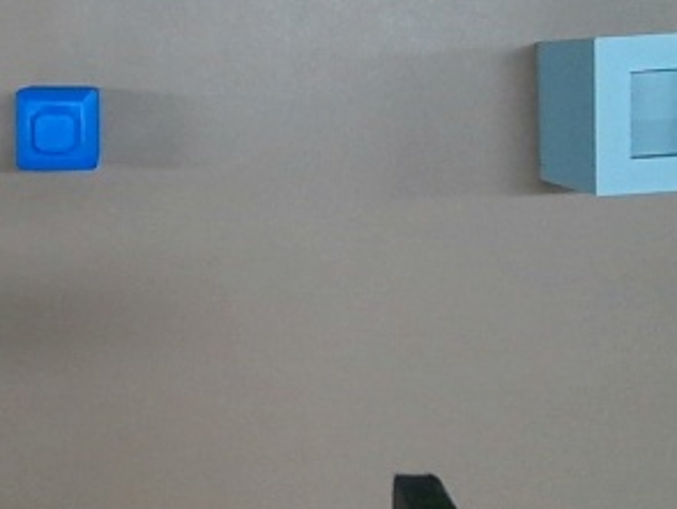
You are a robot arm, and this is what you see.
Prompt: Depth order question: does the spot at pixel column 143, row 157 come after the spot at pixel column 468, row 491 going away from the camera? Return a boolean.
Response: False

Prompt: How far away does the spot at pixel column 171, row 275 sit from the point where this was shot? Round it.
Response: Around 58 centimetres

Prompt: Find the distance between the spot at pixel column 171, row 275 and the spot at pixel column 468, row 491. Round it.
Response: Around 25 centimetres

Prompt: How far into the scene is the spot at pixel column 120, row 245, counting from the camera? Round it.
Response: Around 57 centimetres

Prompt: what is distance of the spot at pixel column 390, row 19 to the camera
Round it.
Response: Around 57 centimetres

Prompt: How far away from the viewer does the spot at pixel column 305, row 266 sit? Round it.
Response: Around 59 centimetres

